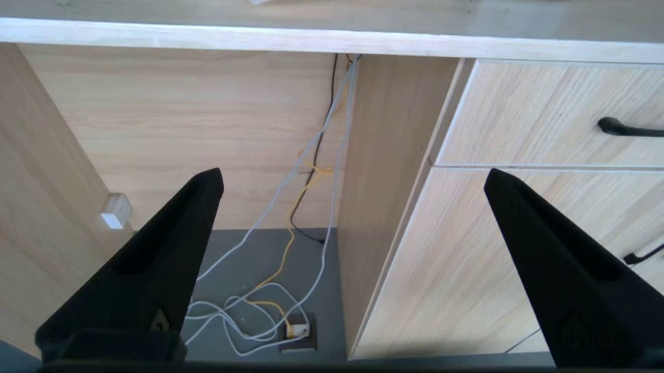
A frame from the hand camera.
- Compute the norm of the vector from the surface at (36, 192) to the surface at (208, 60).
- Approximately 18.8 inches.
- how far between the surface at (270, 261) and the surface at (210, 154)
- Roughly 15.9 inches in a straight line.
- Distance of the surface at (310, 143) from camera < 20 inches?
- No
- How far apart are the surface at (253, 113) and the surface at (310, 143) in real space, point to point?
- That's roughly 6.8 inches.
